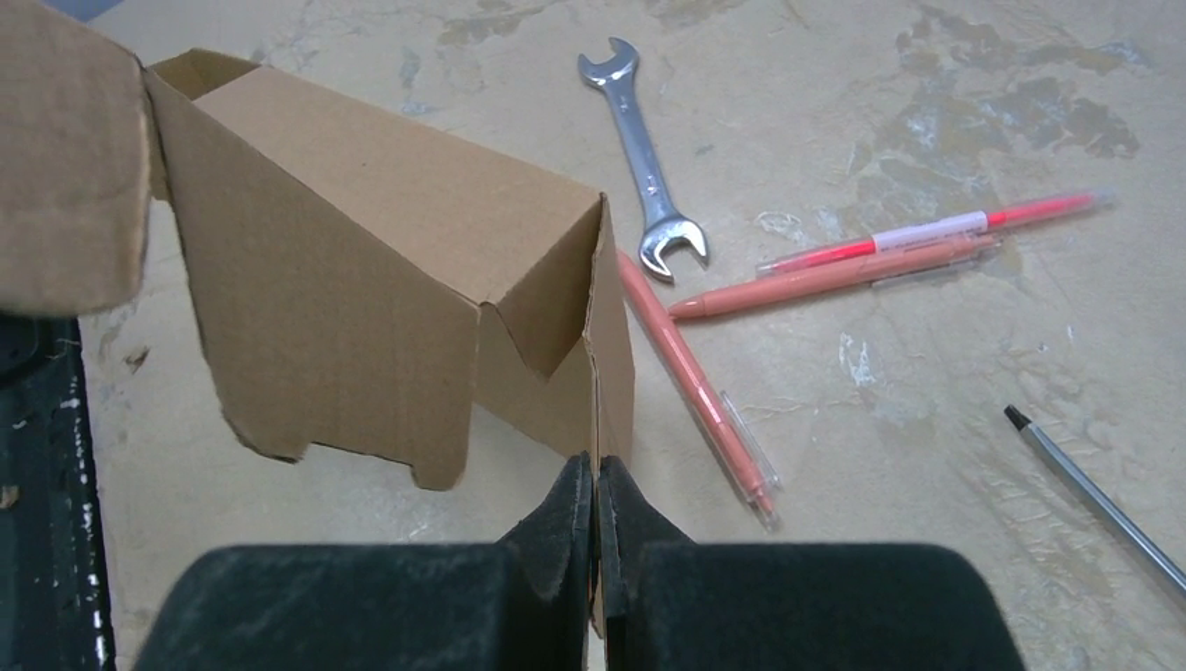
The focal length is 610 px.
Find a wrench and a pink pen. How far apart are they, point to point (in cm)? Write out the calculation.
Wrench: pixel (669, 229), depth ≈ 30.0 cm
Pink pen: pixel (978, 222), depth ≈ 26.5 cm
Difference across the image ≈ 13.2 cm
Depth difference = 30.0 - 26.5 = 3.5 cm
Distance = sqrt(difference across the image^2 + depth difference^2) = sqrt(13.2^2 + 3.5^2) = 13.7 cm
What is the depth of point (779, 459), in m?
0.250
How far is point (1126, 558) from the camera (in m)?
0.210
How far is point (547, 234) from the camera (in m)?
0.163
